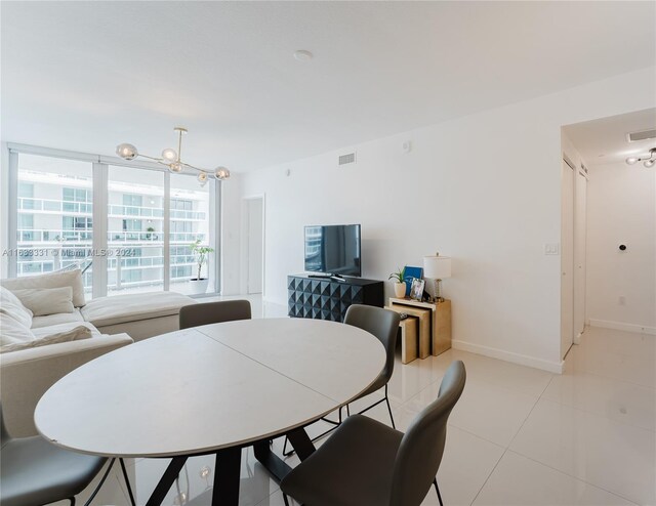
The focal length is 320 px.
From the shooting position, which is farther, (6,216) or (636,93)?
(6,216)

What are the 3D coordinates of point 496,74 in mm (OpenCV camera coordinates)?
(1436, -1523, 2691)

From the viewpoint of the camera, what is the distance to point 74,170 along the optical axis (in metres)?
5.32

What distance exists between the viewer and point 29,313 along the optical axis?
125 inches

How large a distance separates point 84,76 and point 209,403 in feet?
10.4

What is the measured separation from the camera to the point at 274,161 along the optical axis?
19.3 ft

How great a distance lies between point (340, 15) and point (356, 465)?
2438 millimetres

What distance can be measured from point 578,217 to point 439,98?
95.5 inches

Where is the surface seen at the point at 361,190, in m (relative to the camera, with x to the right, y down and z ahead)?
(0.49, -0.93, 4.69)

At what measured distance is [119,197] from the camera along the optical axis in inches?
226

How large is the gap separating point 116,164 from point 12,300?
3390mm

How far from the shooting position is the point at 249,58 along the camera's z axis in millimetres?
2473

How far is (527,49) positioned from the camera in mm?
2334

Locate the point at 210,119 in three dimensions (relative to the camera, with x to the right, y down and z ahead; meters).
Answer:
(-1.39, -1.58, 3.73)

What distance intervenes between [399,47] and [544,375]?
317 centimetres

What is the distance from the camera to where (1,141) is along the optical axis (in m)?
4.64

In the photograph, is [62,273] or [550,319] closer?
[550,319]

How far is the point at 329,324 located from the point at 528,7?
229 centimetres

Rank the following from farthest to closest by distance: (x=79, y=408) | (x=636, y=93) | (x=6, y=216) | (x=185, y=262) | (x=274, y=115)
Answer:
(x=185, y=262) → (x=6, y=216) → (x=274, y=115) → (x=636, y=93) → (x=79, y=408)

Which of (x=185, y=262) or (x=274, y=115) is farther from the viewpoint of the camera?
(x=185, y=262)

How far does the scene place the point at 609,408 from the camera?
2426 millimetres

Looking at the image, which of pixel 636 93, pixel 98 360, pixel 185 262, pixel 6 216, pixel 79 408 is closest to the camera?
pixel 79 408

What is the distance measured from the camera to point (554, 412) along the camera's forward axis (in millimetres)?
2379
